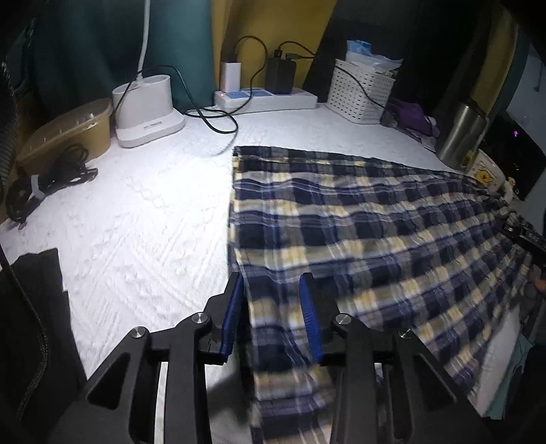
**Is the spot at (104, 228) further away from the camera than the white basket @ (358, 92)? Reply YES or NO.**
NO

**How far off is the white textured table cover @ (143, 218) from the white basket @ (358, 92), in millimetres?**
~413mm

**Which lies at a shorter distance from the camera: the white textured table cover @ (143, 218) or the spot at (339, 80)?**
the white textured table cover @ (143, 218)

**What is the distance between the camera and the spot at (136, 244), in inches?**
~5.5in

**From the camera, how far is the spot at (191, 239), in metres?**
~0.152m

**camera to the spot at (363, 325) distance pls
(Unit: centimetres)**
~7.1cm

